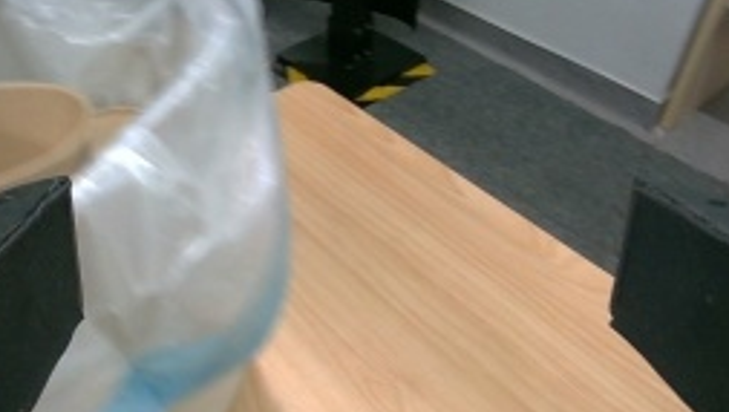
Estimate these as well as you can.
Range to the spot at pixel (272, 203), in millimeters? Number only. 224
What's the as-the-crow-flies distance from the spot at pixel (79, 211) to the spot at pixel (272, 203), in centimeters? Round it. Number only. 7
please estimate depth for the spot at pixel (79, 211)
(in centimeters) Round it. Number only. 17
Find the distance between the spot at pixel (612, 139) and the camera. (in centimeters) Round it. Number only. 152
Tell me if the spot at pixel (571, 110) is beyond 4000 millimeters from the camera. no
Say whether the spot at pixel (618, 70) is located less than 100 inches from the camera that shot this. yes
